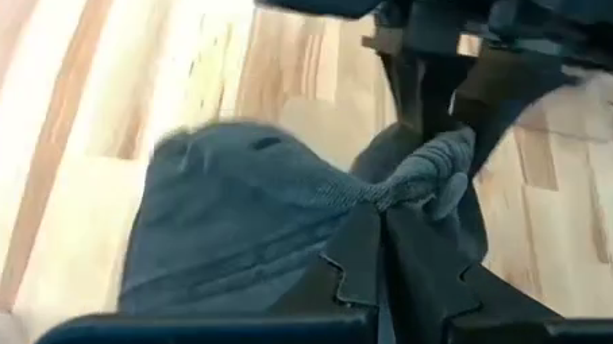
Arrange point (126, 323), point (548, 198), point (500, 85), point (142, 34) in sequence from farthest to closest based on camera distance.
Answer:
1. point (548, 198)
2. point (142, 34)
3. point (500, 85)
4. point (126, 323)

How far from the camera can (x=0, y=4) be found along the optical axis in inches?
12.64

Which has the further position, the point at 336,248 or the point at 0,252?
the point at 0,252

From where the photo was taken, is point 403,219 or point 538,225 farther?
point 538,225

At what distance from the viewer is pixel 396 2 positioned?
0.551 feet

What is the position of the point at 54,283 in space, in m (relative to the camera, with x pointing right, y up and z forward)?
(-0.144, -0.064, 0.270)

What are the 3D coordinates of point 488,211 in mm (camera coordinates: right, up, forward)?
(157, -34, 364)

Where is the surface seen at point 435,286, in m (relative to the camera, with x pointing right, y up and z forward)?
(0.020, -0.017, 0.066)

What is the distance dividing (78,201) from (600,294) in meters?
0.416

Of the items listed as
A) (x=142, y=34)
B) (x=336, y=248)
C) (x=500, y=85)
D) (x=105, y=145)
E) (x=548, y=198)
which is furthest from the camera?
(x=548, y=198)

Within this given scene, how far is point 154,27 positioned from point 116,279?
189mm

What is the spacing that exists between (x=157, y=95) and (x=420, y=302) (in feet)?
0.970

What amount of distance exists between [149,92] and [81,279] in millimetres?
133

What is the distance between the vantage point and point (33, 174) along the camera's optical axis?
0.287 metres

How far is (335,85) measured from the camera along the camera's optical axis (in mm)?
370

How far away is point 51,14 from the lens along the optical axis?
1.076 ft

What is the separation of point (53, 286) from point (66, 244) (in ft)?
0.080

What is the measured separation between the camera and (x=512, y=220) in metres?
0.367

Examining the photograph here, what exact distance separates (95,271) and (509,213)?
0.318m

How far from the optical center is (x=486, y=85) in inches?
7.52

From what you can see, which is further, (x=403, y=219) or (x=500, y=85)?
(x=500, y=85)

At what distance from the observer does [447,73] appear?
18.3 cm

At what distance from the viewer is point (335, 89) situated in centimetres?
36.8
